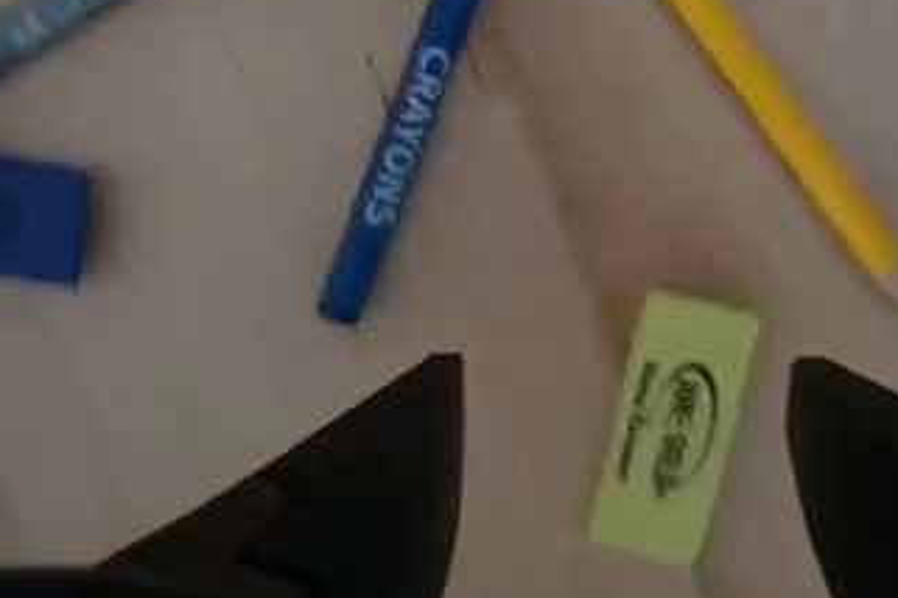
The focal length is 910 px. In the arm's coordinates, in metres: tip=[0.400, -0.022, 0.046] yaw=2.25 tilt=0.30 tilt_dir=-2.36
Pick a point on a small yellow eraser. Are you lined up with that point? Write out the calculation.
Small yellow eraser: at (697, 336)
Where the gripper would land: (630, 343)
Offset right in the image: about 0.011 m
Offset up in the image: about 0.001 m
Image right, in the arm's axes = (cos(yaw), sin(yaw)) = (cos(2.25), sin(2.25)) = (-0.628, 0.778)
Image up, in the arm's axes = (-sin(yaw), cos(yaw)) = (-0.778, -0.628)
Move = offset right * image right + offset up * image up = 0.011 * (-0.628, 0.778) + 0.001 * (-0.778, -0.628) = (-0.008, 0.008) m
Target = tip + move = (0.400, -0.022) + (-0.008, 0.008) = (0.392, -0.014) m
Length of the move = sqrt((-0.008)^2 + 0.008^2) = 0.011 m
Lined up (within 0.02 m)? 0.011 < 0.02, so yes
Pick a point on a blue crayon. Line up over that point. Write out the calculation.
Blue crayon: at (404, 138)
Where the gripper would land: (630, 343)
Offset right in the image: about -0.038 m
Offset up in the image: about 0.036 m
Image right, in the arm's axes = (cos(yaw), sin(yaw)) = (cos(2.25), sin(2.25)) = (-0.628, 0.778)
Image up, in the arm's axes = (-sin(yaw), cos(yaw)) = (-0.778, -0.628)
Move = offset right * image right + offset up * image up = -0.038 * (-0.628, 0.778) + 0.036 * (-0.778, -0.628) = (-0.004, -0.052) m
Target = tip + move = (0.400, -0.022) + (-0.004, -0.052) = (0.396, -0.074) m
Length of the move = sqrt((-0.004)^2 + (-0.052)^2) = 0.052 m
Lined up before moving (within 0.02 m)? 0.052 >= 0.02, so no
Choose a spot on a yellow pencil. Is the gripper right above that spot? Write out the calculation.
Yellow pencil: at (728, 43)
Where the gripper would land: (630, 343)
Offset right in the image: about 0.017 m
Offset up in the image: about 0.052 m
Image right, in the arm's axes = (cos(yaw), sin(yaw)) = (cos(2.25), sin(2.25)) = (-0.628, 0.778)
Image up, in the arm's axes = (-sin(yaw), cos(yaw)) = (-0.778, -0.628)
Move = offset right * image right + offset up * image up = 0.017 * (-0.628, 0.778) + 0.052 * (-0.778, -0.628) = (-0.051, -0.019) m
Target = tip + move = (0.400, -0.022) + (-0.051, -0.019) = (0.349, -0.041) m
Length of the move = sqrt((-0.051)^2 + (-0.019)^2) = 0.054 m
Lined up (within 0.02 m)? 0.054 >= 0.02, so no
